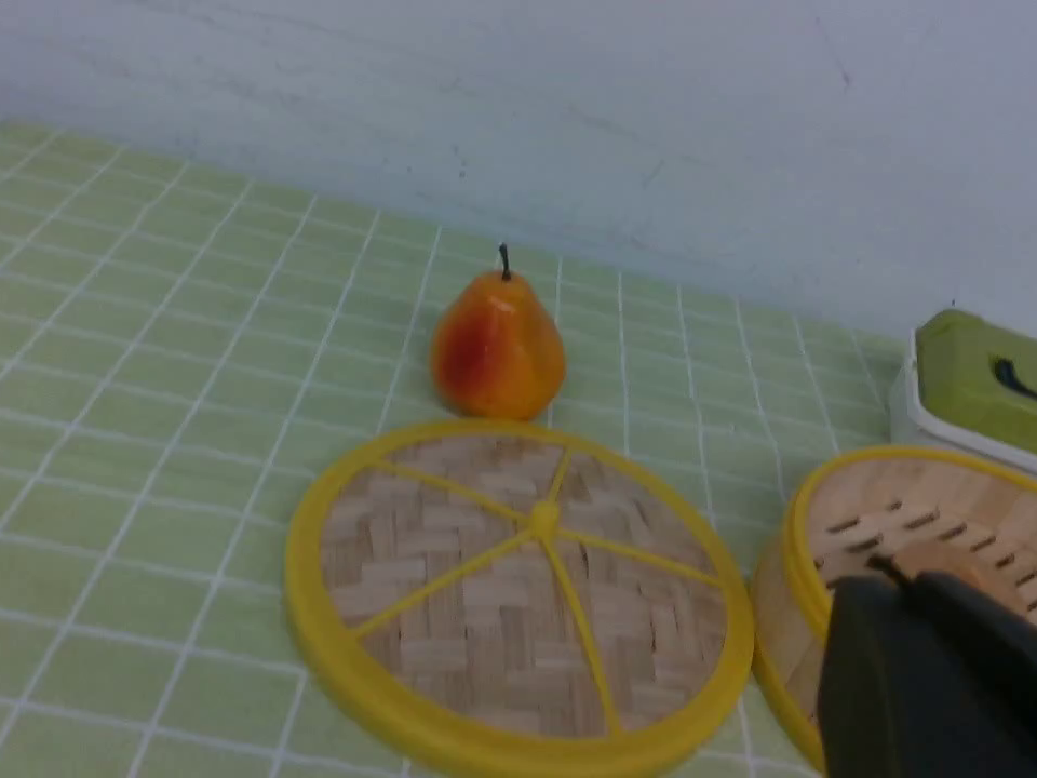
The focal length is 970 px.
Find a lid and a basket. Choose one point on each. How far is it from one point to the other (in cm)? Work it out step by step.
Lid: at (511, 585), depth: about 44.4 cm
Basket: at (932, 504), depth: about 52.5 cm
Offset across the image: about 22.7 cm
Depth offset = 52.5 - 44.4 = 8.1 cm
Straight-line distance = sqrt(offset across the image^2 + depth offset^2) = sqrt(22.7^2 + 8.1^2) = 24.1 cm
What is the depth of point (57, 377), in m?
0.523
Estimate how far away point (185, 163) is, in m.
0.759
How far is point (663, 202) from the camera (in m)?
0.757
